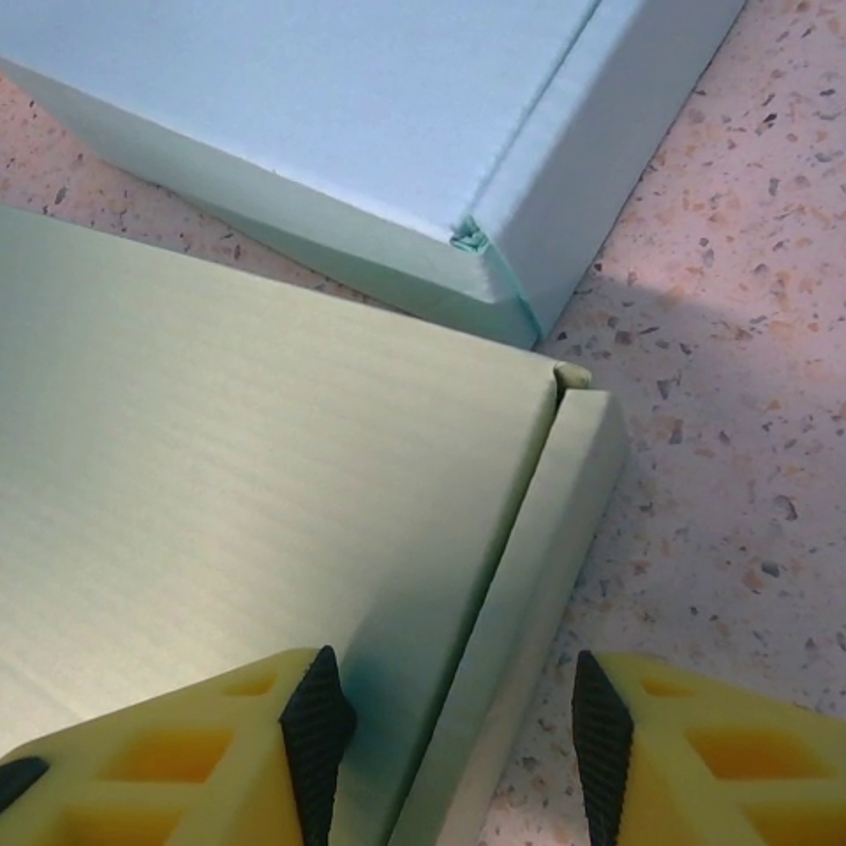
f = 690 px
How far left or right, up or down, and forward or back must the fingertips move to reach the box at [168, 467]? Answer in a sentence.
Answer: To land the fingertips on the box at [168, 467], translate the gripper 4.7 cm to the left, 1.7 cm up and 2.9 cm forward.
